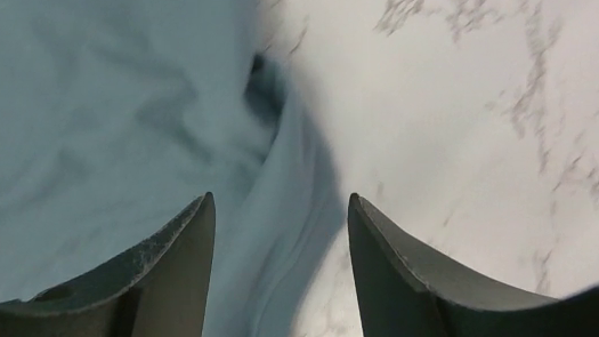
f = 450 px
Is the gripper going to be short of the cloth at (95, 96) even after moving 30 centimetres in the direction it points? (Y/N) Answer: N.
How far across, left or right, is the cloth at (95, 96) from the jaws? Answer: 124 millimetres to the left.
